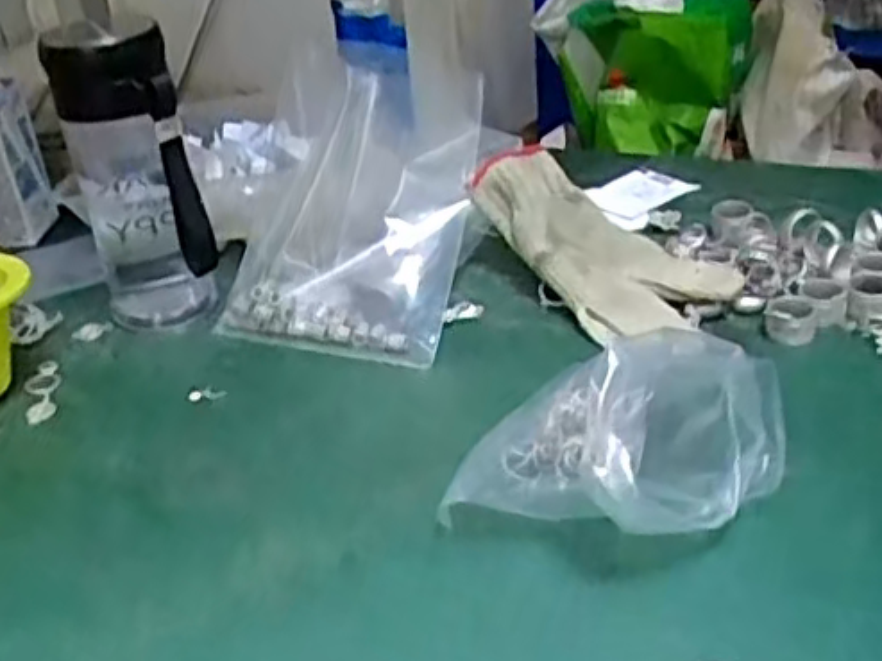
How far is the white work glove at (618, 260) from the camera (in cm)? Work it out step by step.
Opposite edges: (469, 188), (688, 325)
Real size ~ 16.0 cm
Size in the image = sqrt((688 - 469)**2 + (325 - 188)**2) = 258 px
Focal length ~ 1050 px
Distance from the camera = focal length * real size / size in the image = 1050 * 16.0 / 258 = 65.1 cm
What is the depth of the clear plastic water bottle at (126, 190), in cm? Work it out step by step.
Opposite edges: (90, 21), (168, 327)
Real size ~ 19.1 cm
Size in the image = sqrt((168 - 90)**2 + (327 - 21)**2) = 316 px
Distance from the camera = focal length * real size / size in the image = 1050 * 19.1 / 316 = 63.5 cm
